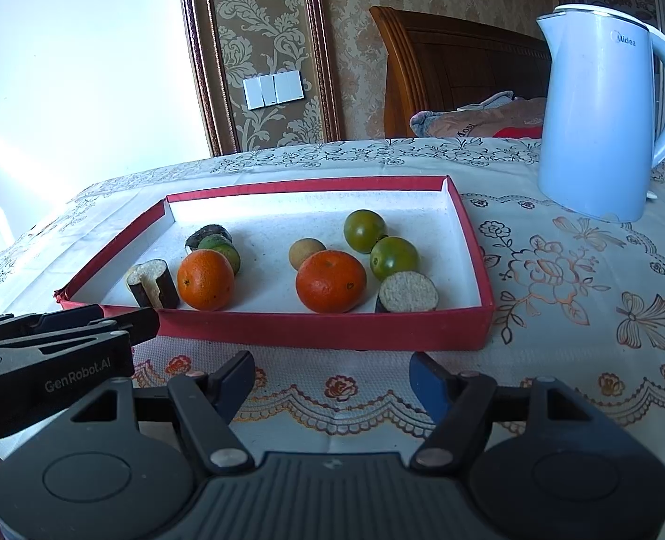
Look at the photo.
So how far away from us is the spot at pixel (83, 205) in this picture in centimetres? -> 55 cm
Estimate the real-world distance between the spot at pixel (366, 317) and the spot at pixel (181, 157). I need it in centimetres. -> 87 cm
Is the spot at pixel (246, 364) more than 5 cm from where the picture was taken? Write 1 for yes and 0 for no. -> 1
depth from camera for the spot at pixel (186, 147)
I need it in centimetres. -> 85 cm
